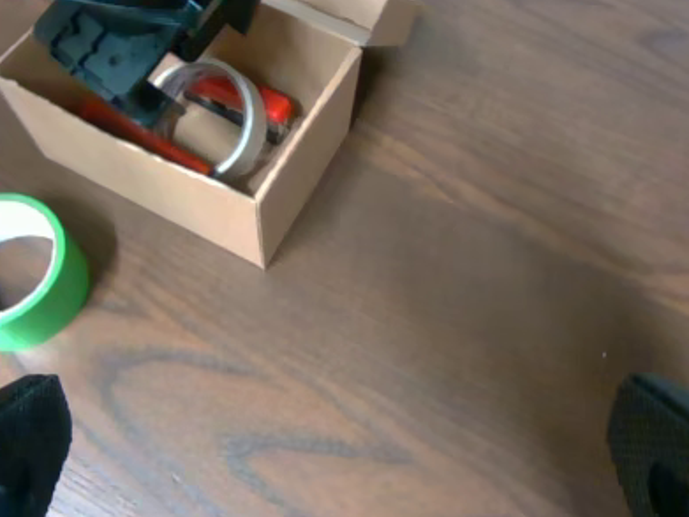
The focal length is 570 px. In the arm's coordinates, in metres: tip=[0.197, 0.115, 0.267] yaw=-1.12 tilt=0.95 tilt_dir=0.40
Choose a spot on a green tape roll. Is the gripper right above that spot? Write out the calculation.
Green tape roll: pixel (0, 217)
Spot straight below the gripper: (307, 501)
Offset right in the image ~ -0.207 m
Offset up in the image ~ 0.162 m
Image right, in the arm's axes = (cos(yaw), sin(yaw)) = (cos(-1.12), sin(-1.12)) = (0.436, -0.900)
Image up, in the arm's axes = (-sin(yaw), cos(yaw)) = (0.900, 0.436)
Move = offset right * image right + offset up * image up = -0.207 * (0.436, -0.900) + 0.162 * (0.900, 0.436) = (0.056, 0.257) m
Goal = tip + move = (0.197, 0.115) + (0.056, 0.257) = (0.253, 0.372) m
Distance to move = sqrt(0.056**2 + 0.257**2) = 0.263 m
Lined up (within 0.02 m)? 0.263 >= 0.02, so no
